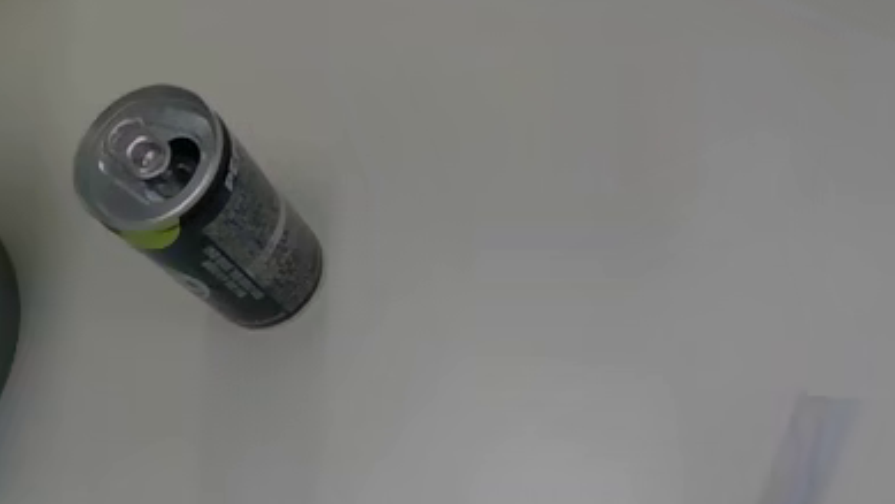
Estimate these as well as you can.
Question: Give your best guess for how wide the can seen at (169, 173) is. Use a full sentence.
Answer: The true width of the can seen at (169, 173) is 0.047 meters.

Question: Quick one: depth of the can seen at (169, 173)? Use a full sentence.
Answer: Judging by eye, the can seen at (169, 173) is 0.291 meters from the camera.

